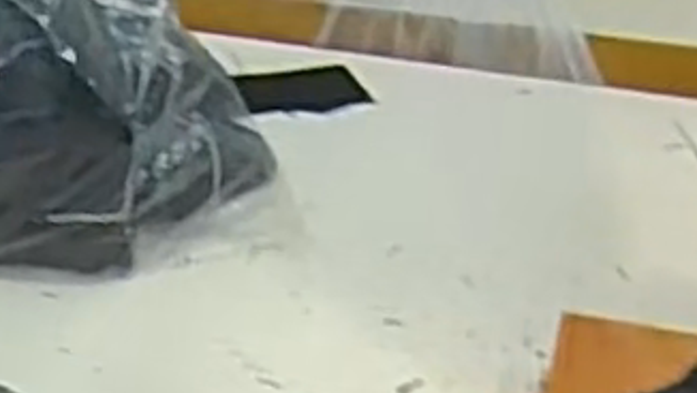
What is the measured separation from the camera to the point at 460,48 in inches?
26.24

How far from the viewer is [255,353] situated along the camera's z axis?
487 mm

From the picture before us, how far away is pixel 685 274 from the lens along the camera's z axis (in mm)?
524

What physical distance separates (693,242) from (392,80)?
16.1 cm

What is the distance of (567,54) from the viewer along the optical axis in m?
0.65

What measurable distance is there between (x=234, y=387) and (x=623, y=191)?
0.623 ft

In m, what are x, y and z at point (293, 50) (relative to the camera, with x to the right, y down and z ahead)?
(-0.027, -0.072, 0.657)

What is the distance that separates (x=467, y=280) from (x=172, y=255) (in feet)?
0.38

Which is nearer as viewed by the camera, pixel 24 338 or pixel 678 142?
pixel 24 338

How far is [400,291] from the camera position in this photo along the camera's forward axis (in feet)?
1.68

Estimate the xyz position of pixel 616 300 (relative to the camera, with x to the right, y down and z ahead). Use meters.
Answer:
(0.099, 0.038, 0.515)

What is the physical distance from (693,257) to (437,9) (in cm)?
19.9

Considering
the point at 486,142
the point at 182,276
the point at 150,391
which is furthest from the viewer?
the point at 486,142

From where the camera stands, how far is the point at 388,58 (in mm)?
667

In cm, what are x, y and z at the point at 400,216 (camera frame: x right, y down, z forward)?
(2.1, 0.8, 54.3)

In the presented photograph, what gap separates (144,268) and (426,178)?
0.12 m

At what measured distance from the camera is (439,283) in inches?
20.37

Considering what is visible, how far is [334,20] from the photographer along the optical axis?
0.68m

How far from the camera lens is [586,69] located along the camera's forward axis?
65.0 cm

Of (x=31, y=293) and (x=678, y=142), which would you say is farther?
(x=678, y=142)

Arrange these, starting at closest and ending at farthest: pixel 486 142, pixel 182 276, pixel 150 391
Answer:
pixel 150 391, pixel 182 276, pixel 486 142

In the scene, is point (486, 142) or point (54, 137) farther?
point (486, 142)

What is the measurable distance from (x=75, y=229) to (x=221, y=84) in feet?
0.30
